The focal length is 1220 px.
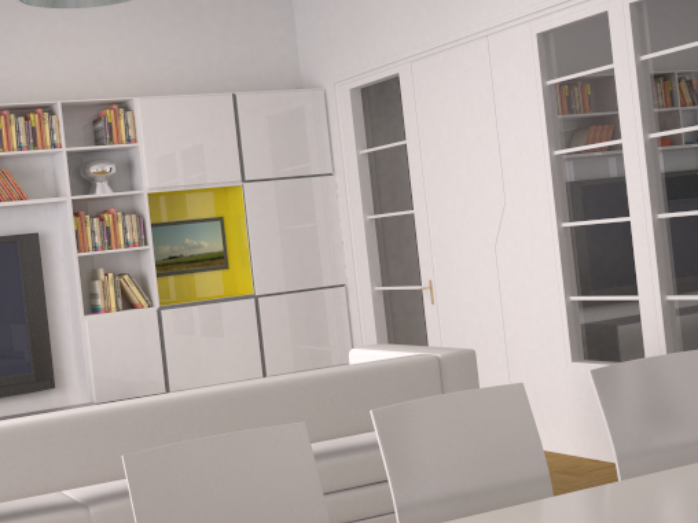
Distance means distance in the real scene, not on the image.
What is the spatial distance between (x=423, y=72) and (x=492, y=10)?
84cm

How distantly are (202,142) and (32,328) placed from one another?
176 centimetres

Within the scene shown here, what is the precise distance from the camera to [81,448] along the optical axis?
14.0 feet

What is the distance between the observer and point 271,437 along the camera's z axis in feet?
9.80

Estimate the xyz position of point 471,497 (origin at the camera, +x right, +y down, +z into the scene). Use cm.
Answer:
(32, 61, 318)

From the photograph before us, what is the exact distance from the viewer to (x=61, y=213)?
831 cm

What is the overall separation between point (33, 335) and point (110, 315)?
54cm

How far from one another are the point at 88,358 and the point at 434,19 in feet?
10.5

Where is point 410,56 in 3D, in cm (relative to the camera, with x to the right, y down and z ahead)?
(40, -133, 794)

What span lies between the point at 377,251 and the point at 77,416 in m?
4.72

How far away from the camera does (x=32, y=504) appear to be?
4.39 metres

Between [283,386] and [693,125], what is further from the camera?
[693,125]

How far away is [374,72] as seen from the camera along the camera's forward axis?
8374 mm

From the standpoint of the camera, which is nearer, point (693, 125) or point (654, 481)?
point (654, 481)

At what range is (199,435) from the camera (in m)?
4.47

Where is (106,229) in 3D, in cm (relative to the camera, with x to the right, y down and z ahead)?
(-167, -22, 831)

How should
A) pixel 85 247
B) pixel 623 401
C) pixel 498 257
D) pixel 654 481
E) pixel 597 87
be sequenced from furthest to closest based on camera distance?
1. pixel 85 247
2. pixel 498 257
3. pixel 597 87
4. pixel 623 401
5. pixel 654 481

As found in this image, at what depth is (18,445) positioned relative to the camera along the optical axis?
415cm

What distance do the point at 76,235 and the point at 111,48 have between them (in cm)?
145

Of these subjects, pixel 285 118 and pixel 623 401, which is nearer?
pixel 623 401

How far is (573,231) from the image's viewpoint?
6784 mm

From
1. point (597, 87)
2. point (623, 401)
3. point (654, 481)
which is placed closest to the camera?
point (654, 481)

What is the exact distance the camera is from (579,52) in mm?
6582
